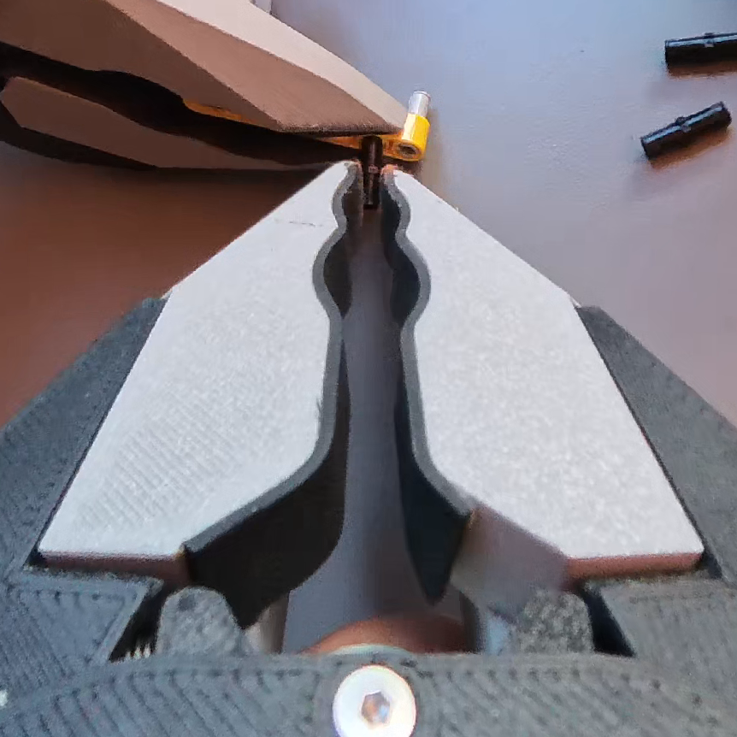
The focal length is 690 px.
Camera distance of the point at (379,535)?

Along the camera's viewing axis, the point at (379,535) is 153 mm out.

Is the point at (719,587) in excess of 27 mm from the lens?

Yes.

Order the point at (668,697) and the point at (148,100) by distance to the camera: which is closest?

Between the point at (148,100) and the point at (668,697), the nearer to the camera turns out to be the point at (668,697).

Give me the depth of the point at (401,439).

The picture puts the point at (401,439) at a depth of 86 mm.

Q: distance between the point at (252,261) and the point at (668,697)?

The estimated distance from the point at (668,697) to the point at (252,261) is 73 mm.

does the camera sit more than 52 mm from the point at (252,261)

Yes.

